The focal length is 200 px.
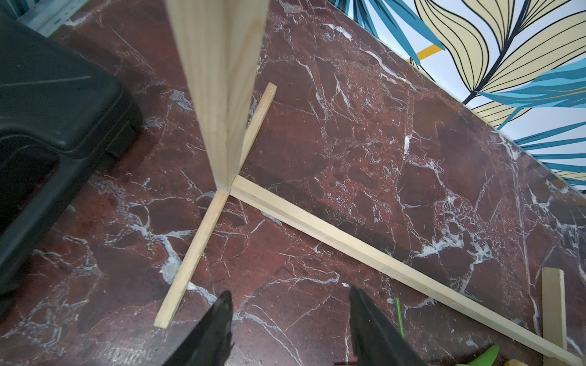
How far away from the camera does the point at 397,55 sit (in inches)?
15.56

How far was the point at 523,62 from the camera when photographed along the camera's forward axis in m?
0.364

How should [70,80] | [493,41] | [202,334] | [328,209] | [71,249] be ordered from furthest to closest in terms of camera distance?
1. [493,41]
2. [328,209]
3. [71,249]
4. [70,80]
5. [202,334]

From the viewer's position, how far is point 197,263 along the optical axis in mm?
220

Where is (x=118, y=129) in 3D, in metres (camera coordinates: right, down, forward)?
(-0.161, -0.045, 0.190)

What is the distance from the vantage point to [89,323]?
18.4 centimetres

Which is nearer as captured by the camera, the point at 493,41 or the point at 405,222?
the point at 405,222

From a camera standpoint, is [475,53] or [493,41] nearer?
[493,41]

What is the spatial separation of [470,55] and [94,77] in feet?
1.829

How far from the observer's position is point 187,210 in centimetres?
22.8

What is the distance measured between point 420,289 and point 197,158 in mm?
332

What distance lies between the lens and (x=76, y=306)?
7.23 inches

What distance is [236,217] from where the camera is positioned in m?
0.242

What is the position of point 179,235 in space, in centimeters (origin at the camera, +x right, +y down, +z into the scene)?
(-12.1, 5.3, 22.0)

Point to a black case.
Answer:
(47,111)

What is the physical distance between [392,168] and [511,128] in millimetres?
382

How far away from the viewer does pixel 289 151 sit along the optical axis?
0.282 meters

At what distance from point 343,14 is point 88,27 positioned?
0.372m
